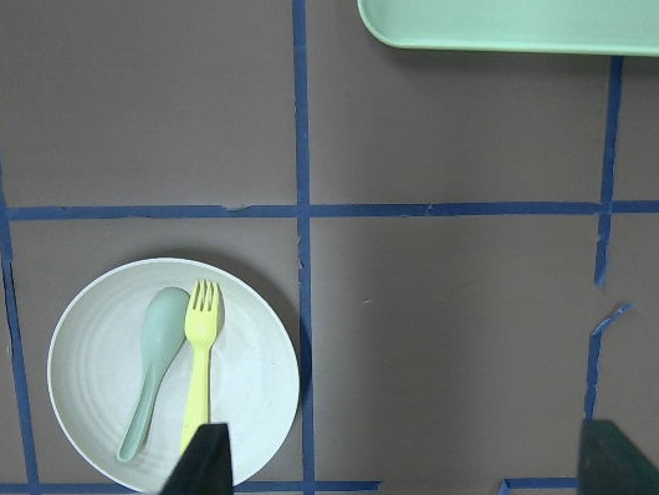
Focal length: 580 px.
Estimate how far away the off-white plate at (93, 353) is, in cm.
46.2
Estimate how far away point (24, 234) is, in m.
0.465
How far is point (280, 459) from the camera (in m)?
0.505
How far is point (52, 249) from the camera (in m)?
0.468
